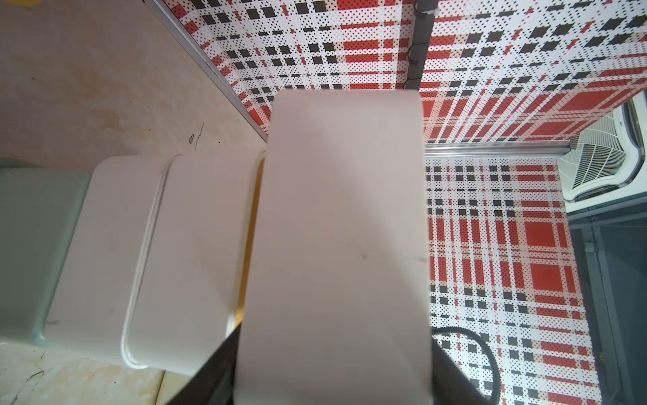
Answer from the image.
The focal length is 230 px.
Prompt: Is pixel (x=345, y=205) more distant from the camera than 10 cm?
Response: Nope.

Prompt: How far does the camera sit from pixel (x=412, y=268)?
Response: 7.0 cm.

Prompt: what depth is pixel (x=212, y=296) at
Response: 11.3 cm.

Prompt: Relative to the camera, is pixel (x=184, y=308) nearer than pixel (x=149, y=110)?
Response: Yep.

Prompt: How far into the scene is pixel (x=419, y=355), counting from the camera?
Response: 6.6 cm.

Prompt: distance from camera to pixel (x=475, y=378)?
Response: 61.0 cm.

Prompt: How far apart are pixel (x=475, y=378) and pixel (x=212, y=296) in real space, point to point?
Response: 78.7 cm.

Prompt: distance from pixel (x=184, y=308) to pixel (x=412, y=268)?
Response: 11.2 cm.

